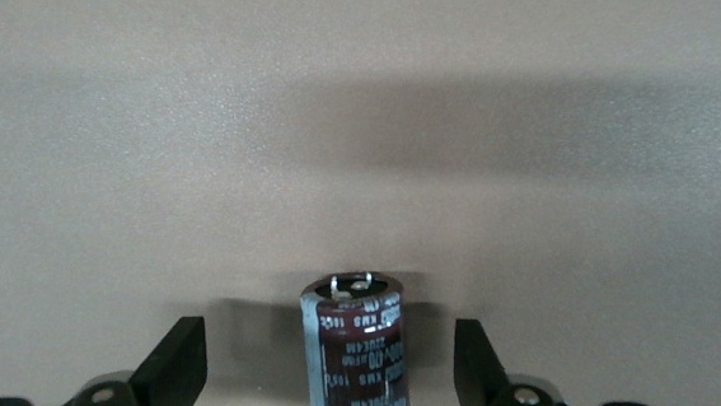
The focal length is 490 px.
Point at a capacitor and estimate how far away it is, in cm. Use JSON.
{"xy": [359, 365], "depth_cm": 13.2}
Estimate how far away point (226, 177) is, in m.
0.16
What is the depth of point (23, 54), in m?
0.16
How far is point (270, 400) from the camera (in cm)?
16.4
